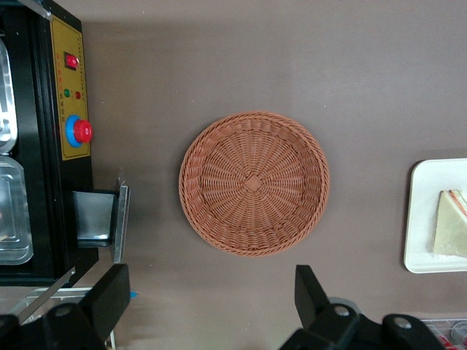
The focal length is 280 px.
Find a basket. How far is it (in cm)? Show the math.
Pixel: (253, 182)
Endpoints: (179, 183), (328, 183)
Size in pixels = 328 - 179 = 149 px
Actual size ≈ 29.2 cm
Depth = focal length · actual size / size in pixels = 280 · 29.2 / 149 = 54.9 cm
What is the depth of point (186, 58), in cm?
55.6
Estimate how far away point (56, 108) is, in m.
0.457
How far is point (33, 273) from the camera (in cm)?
49.6
